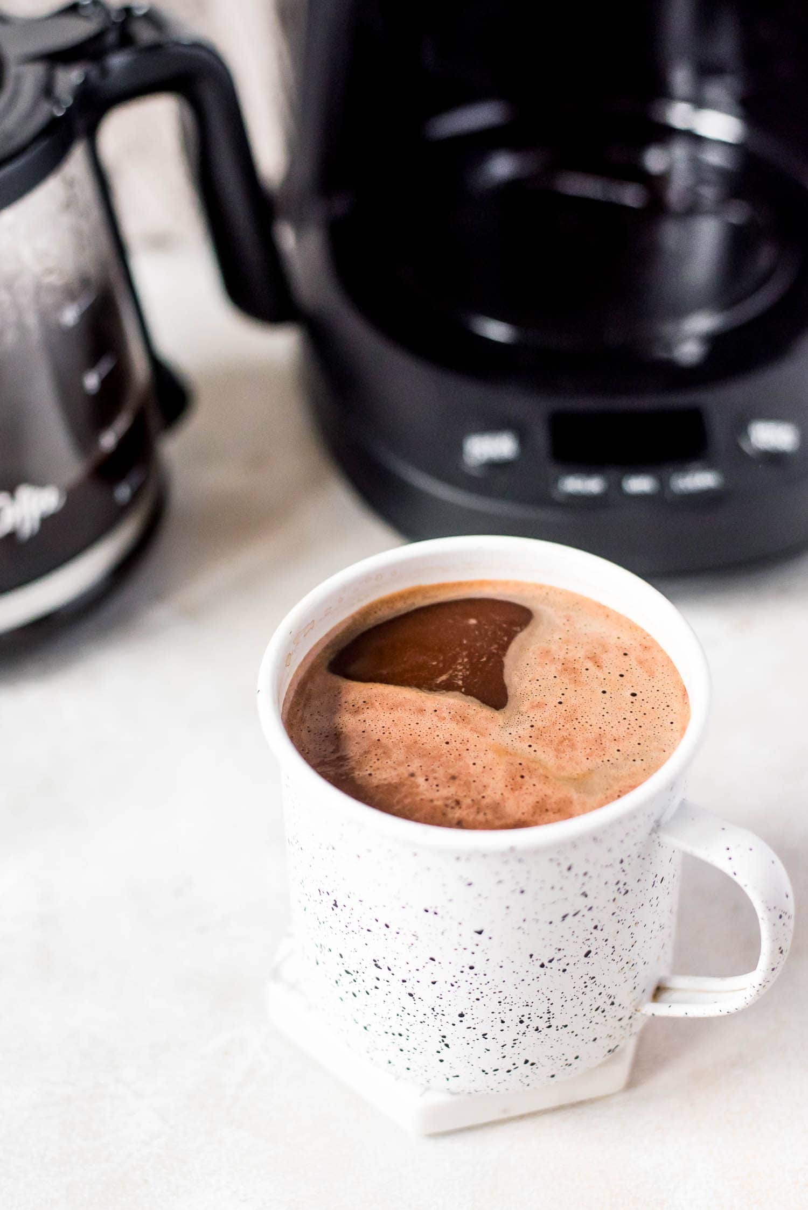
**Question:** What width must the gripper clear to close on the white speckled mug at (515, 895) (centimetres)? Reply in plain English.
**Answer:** Around 8.8 cm across.

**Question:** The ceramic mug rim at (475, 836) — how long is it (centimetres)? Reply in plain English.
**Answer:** It's 8.9 cm long.

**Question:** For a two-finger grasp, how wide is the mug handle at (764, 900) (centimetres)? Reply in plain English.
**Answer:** Around 3.2 cm across.

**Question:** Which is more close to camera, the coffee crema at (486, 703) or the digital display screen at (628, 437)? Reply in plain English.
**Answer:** The coffee crema sits closer.

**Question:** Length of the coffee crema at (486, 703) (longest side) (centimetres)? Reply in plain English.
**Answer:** About 8.7 cm.

